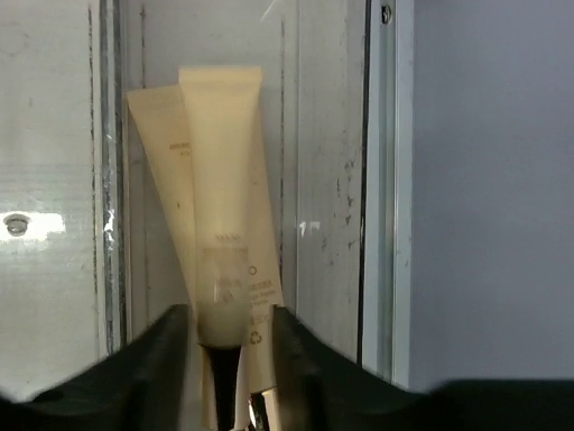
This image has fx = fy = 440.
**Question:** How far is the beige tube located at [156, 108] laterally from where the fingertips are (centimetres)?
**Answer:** left by 2.7 cm

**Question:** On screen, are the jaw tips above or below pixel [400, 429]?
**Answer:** above

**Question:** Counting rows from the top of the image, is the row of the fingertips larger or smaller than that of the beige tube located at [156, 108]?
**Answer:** larger

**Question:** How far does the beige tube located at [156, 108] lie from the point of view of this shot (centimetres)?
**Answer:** 16.4 cm

